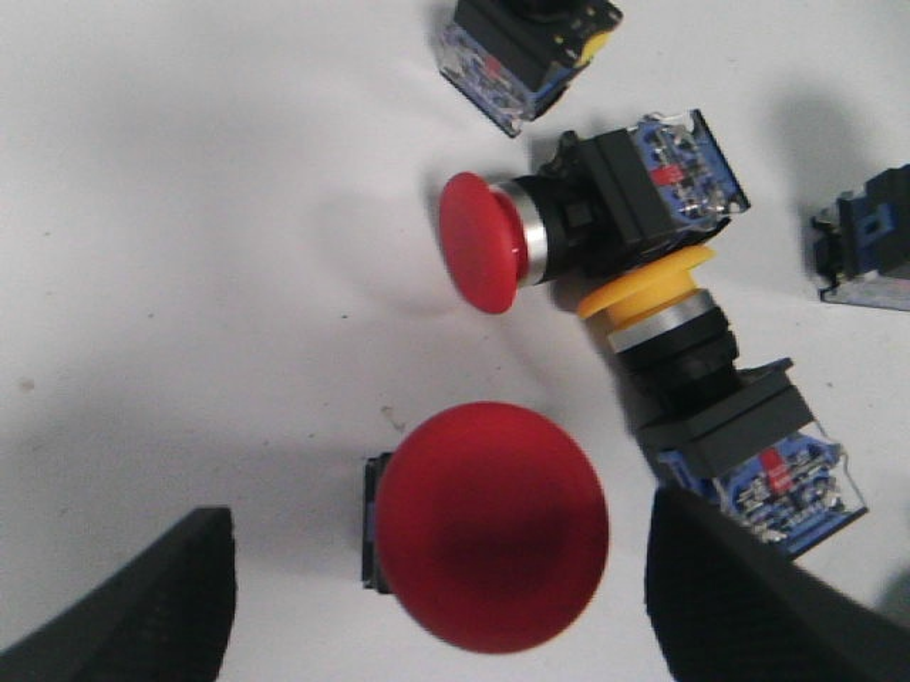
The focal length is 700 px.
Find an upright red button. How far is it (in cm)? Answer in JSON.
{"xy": [492, 546], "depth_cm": 11.0}
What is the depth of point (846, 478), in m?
0.18
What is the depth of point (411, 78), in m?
0.21
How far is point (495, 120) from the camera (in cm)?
20.8
